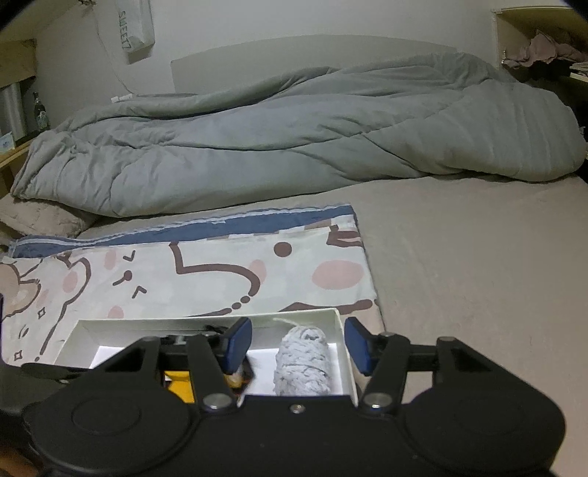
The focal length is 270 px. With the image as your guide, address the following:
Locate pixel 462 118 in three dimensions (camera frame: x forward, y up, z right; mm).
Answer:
(519, 331, 392)

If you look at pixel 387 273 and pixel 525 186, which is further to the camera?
pixel 525 186

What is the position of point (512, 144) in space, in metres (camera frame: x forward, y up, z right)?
(0.492, 0.279, 0.535)

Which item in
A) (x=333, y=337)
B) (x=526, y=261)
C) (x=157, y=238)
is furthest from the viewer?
(x=157, y=238)

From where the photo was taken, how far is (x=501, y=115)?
0.51 meters

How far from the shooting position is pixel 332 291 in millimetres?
309

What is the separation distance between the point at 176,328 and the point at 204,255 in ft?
0.49

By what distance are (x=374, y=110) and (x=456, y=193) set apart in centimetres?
25.4

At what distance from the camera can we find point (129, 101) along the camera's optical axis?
689 mm

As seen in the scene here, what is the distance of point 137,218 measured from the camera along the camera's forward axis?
590 millimetres

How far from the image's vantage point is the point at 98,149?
58.2 centimetres

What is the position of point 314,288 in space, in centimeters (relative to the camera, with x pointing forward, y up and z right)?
(32.4, -4.1, 1.6)

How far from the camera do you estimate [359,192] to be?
0.53 metres

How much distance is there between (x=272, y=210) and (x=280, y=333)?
28.7 cm

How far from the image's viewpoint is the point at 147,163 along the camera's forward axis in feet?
1.89

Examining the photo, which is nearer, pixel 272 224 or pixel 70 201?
pixel 272 224

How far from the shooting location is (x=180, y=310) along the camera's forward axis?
324mm

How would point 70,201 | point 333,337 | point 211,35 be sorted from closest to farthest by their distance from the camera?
1. point 333,337
2. point 70,201
3. point 211,35

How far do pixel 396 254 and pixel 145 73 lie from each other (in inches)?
46.69

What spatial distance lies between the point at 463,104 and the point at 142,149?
2.831 feet

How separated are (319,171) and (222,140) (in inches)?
9.02

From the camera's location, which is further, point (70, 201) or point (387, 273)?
point (70, 201)

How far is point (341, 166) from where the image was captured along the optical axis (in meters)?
0.55
